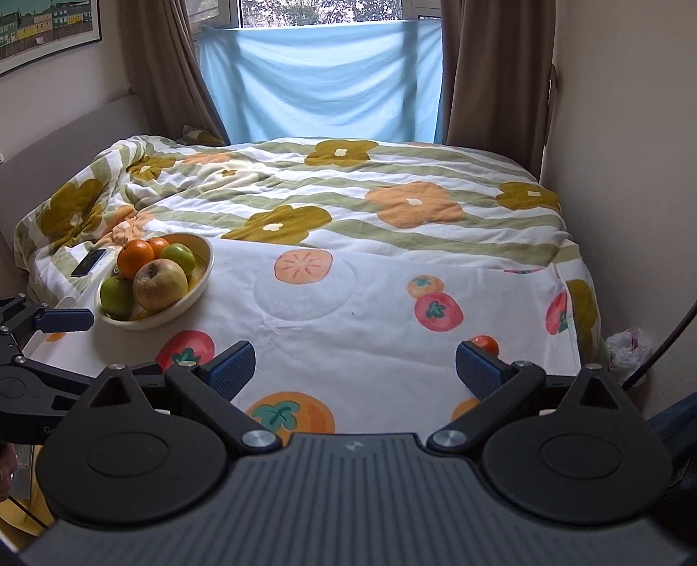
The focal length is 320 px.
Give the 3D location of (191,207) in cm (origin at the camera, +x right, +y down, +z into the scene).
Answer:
(-55.6, -20.5, 101.5)

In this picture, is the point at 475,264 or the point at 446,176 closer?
the point at 475,264

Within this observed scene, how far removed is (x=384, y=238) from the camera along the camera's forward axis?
0.808 metres

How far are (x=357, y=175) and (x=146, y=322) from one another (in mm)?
892

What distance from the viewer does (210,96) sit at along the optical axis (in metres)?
1.514

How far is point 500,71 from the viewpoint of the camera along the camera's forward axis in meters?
1.130

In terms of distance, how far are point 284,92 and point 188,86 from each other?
56.5cm

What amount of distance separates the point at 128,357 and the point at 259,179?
0.931 metres

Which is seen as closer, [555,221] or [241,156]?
[555,221]

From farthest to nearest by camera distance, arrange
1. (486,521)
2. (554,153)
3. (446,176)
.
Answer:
(554,153) → (446,176) → (486,521)

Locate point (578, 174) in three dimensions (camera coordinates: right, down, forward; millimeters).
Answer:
(846, -347, 961)

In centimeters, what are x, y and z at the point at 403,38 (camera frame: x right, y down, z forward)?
(24.8, -110.1, 127.1)

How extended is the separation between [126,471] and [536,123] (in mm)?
1600

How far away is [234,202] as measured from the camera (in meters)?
1.018

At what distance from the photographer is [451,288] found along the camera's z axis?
1.330 feet

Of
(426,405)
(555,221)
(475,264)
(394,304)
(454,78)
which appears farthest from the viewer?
(454,78)

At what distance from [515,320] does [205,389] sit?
371mm

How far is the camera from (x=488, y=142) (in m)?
1.364

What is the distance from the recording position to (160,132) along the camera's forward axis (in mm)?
1587

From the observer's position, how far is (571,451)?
0.044 metres

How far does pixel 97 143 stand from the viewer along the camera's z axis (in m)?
1.140

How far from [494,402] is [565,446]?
0.078 ft

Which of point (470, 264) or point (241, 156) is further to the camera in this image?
point (241, 156)
